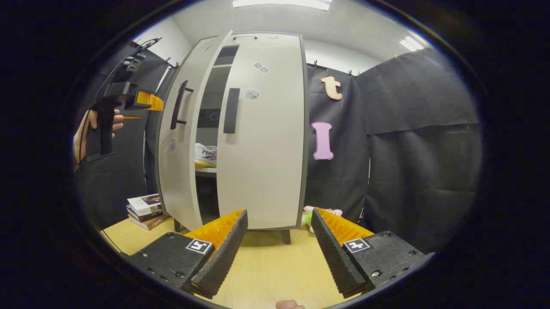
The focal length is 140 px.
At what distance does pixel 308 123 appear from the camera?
0.406m

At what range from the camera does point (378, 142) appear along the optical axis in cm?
84.0

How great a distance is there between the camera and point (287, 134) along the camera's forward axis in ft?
1.279

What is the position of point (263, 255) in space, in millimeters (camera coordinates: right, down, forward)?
(-41, 379, 356)

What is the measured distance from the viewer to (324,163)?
954 millimetres

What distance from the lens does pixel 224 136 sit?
349 mm

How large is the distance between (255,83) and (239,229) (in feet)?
1.361

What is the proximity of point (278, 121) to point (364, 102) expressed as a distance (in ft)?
3.370

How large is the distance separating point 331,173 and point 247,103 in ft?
2.752

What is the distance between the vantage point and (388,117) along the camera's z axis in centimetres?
70.4

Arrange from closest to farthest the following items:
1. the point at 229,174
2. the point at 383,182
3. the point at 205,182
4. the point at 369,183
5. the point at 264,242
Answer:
the point at 229,174 < the point at 264,242 < the point at 205,182 < the point at 383,182 < the point at 369,183

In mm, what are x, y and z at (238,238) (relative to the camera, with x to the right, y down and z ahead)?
(-35, 87, 106)

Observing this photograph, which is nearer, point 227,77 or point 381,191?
point 227,77

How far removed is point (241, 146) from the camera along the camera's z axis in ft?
1.187

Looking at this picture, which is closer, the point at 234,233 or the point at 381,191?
the point at 234,233

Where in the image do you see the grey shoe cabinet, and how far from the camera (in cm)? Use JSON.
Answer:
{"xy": [262, 141], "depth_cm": 37.4}

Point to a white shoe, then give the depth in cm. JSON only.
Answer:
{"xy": [205, 155], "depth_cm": 37.6}

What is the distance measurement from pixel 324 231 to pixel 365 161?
110.4cm

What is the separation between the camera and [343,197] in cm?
97.1
